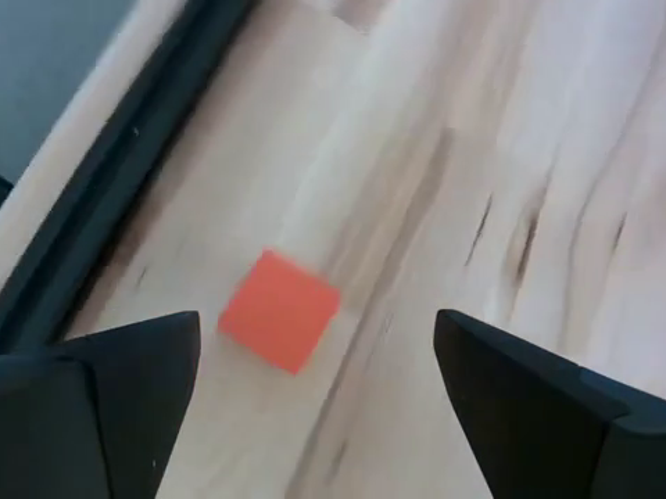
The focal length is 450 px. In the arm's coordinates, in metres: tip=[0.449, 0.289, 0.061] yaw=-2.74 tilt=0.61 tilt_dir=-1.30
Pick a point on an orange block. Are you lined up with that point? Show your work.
Orange block: at (279, 311)
Going straight down, the gripper lands at: (305, 339)
Offset right in the image ≈ -0.008 m
Offset up in the image ≈ 0.008 m
Image right, in the arm's axes = (cos(yaw), sin(yaw)) = (cos(-2.74), sin(-2.74)) = (-0.920, -0.391)
Image up, in the arm's axes = (-sin(yaw), cos(yaw)) = (0.391, -0.920)
Move = offset right × image right + offset up × image up = -0.008 × (-0.920, -0.391) + 0.008 × (0.391, -0.920) = (0.010, -0.004) m
Goal = tip + move = (0.449, 0.289) + (0.010, -0.004) = (0.459, 0.285) m
Length of the move = √(0.010² + (-0.004)²) = 0.011 m
Lined up (within 0.02 m)? 0.011 < 0.02, so yes
